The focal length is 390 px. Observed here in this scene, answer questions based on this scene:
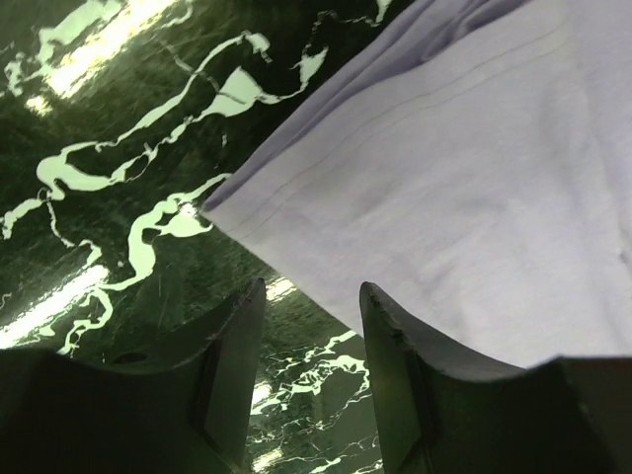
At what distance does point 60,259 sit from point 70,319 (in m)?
0.039

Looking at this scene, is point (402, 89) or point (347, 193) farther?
point (347, 193)

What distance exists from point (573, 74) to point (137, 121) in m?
0.170

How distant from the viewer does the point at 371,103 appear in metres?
0.150

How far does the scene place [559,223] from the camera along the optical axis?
19.5 cm

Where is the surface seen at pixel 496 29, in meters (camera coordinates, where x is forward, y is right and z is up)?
(0.136, 0.064, 0.075)

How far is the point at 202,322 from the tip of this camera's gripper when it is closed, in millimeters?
57

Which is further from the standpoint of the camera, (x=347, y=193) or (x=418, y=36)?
(x=347, y=193)

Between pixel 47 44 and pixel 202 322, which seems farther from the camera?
pixel 47 44

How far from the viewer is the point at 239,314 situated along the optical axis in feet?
0.349

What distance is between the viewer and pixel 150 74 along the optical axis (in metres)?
0.135

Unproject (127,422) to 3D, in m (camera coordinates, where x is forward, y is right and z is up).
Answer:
(0.054, -0.027, -0.026)

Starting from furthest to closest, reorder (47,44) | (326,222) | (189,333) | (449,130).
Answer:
(326,222) → (449,130) → (47,44) → (189,333)

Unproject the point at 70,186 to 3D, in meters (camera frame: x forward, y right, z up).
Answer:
(0.153, -0.099, 0.022)

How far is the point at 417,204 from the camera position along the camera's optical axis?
17.8 cm

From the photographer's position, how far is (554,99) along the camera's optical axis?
0.154m

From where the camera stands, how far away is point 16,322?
189mm

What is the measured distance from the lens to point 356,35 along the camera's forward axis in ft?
0.449

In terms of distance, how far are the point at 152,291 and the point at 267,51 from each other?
124mm

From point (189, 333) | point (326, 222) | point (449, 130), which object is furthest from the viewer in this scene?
point (326, 222)

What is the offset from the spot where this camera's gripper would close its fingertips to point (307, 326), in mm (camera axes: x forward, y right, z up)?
(69, -4, -29)

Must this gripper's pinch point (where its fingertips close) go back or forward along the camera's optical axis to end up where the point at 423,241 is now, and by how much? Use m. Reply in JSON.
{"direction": "forward", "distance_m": 0.043}

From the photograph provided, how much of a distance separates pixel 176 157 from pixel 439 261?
0.137 metres

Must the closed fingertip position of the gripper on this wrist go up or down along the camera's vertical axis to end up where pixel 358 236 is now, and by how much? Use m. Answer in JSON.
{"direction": "up", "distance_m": 0.021}

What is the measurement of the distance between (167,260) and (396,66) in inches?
5.10

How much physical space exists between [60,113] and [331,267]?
12.8 centimetres

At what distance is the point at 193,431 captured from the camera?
0.071 meters
